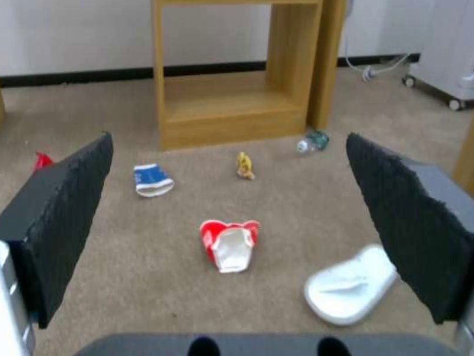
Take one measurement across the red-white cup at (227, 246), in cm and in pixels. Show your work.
Real size ~ 11.8 cm
Opposite edges: (204, 246), (253, 247)
Size in pixels = sqrt((253 - 204)**2 + (247 - 246)**2) = 49 px
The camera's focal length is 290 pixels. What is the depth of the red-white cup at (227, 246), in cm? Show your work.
Depth = focal length * real size / size in pixels = 290 * 11.8 / 49 = 69.8 cm
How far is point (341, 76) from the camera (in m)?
1.704
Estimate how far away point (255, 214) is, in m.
0.820
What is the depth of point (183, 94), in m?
1.208
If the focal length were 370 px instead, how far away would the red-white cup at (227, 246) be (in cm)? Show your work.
Depth = focal length * real size / size in pixels = 370 * 11.8 / 49 = 89.1 cm
